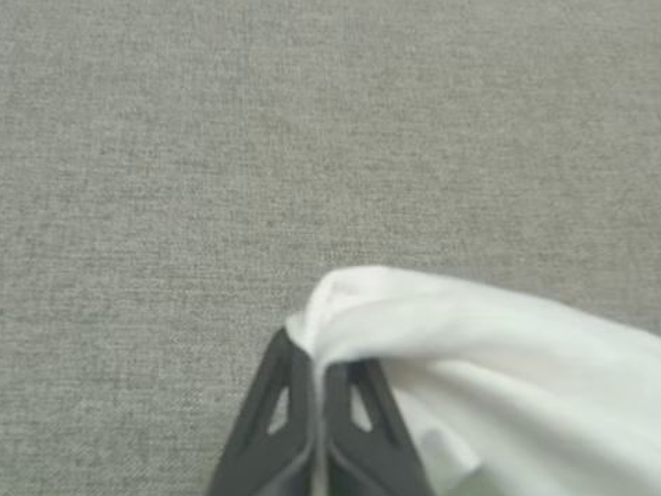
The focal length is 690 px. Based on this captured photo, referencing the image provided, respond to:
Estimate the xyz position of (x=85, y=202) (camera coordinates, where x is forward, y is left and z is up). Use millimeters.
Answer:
(179, 65, 12)

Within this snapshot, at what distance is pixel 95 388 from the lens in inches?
5.80

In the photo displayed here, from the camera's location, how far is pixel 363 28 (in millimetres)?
250

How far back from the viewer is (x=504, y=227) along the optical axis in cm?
19.6

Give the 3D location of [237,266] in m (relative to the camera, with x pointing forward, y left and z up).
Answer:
(0.173, 0.024, -0.005)

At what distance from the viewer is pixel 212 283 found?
0.168 m

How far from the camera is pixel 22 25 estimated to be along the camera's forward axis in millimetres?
225

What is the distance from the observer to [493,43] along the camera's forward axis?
10.07 inches

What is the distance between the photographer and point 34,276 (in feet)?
0.534

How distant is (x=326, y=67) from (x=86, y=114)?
79 mm

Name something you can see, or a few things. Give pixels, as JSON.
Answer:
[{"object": "white sleeve", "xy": [585, 491]}]

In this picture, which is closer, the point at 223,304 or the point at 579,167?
the point at 223,304

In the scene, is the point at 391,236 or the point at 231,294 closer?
the point at 231,294

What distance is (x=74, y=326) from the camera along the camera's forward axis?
0.156 metres

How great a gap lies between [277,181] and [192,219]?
2.8 centimetres

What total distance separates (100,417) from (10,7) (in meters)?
0.158

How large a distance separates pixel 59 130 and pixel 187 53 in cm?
5.3

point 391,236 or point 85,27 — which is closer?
point 391,236
